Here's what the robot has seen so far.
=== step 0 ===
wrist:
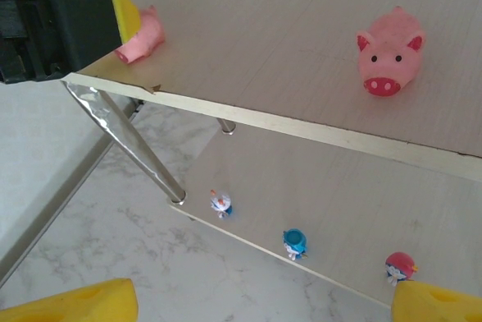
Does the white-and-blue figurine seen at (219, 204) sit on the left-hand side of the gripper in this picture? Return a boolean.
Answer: true
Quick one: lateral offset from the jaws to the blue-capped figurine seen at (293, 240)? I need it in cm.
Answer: right 3.6 centimetres
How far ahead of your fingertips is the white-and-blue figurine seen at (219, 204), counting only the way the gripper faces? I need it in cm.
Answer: around 33.1 centimetres
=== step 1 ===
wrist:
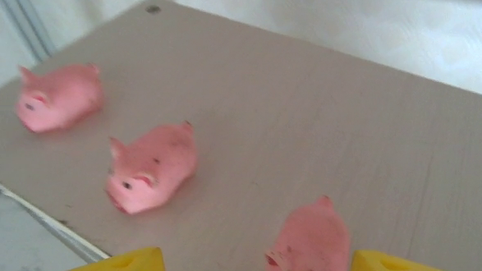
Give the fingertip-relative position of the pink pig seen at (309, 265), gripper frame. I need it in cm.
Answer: right 1.9 centimetres, down 1.8 centimetres and forward 1.8 centimetres
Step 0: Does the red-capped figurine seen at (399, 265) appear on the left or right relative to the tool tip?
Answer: right
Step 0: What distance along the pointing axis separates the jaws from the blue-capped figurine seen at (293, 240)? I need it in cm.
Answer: around 25.6 centimetres
